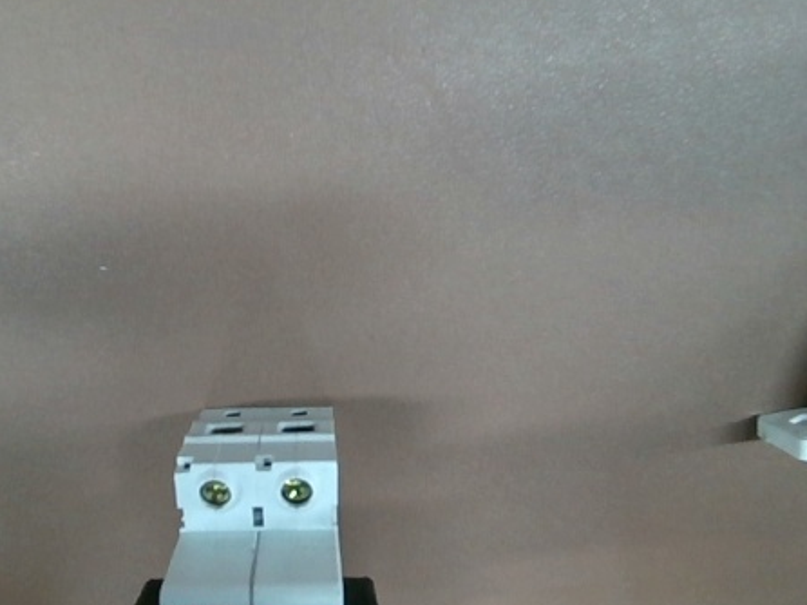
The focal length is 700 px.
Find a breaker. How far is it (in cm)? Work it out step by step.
Pixel: (254, 593)
Edges: (161, 602), (342, 594)
Size in the image = sqrt((342 - 161)**2 + (602 - 594)**2) = 181 px
Real size ~ 3.5 cm
Depth = focal length * real size / size in the image = 700 * 3.5 / 181 = 13.5 cm
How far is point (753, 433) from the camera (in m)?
0.191
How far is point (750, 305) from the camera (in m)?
0.181
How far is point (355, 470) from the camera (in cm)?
19.7
